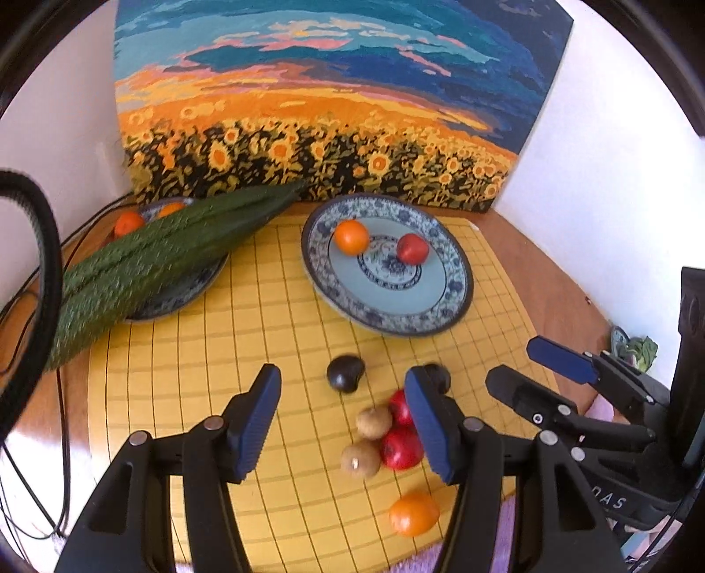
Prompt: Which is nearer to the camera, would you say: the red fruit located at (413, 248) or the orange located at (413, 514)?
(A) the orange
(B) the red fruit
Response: A

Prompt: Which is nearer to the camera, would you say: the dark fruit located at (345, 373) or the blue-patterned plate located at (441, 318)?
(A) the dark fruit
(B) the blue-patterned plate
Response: A

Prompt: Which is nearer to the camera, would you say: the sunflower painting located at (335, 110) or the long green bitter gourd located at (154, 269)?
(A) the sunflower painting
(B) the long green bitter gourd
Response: B

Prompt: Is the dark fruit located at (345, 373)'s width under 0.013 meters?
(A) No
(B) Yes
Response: A

